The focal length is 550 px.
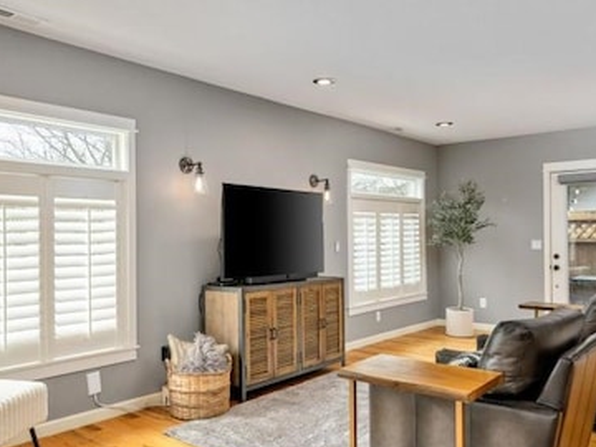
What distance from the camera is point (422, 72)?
4.37 metres

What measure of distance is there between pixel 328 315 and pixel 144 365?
1760 mm

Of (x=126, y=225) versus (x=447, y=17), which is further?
(x=126, y=225)

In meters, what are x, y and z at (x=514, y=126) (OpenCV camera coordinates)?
(2.56, -1.14, 6.59)

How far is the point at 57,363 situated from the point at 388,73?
3.24 m

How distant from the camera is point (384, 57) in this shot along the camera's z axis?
13.1 feet

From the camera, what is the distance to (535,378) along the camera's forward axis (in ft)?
8.34

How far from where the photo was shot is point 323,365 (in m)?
5.00

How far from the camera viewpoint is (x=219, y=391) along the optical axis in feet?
12.8

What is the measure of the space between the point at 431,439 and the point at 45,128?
3.05 m

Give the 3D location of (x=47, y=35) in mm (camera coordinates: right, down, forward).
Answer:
(-1632, -1220, 3556)

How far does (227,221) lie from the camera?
4396mm

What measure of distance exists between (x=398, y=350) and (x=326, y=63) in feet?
11.2

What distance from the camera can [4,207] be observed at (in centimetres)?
331

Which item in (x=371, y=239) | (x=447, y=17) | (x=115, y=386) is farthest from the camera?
(x=371, y=239)

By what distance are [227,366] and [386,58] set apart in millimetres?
2535

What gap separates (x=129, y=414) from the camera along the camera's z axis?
390 cm

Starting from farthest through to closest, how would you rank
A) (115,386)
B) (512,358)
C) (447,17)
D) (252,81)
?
(252,81)
(115,386)
(447,17)
(512,358)

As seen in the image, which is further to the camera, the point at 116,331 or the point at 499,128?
the point at 499,128

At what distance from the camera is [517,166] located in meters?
7.15

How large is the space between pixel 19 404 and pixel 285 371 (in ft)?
7.32

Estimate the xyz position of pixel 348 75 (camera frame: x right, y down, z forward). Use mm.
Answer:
(404, -1187, 4439)

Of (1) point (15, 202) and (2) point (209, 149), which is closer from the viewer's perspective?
(1) point (15, 202)
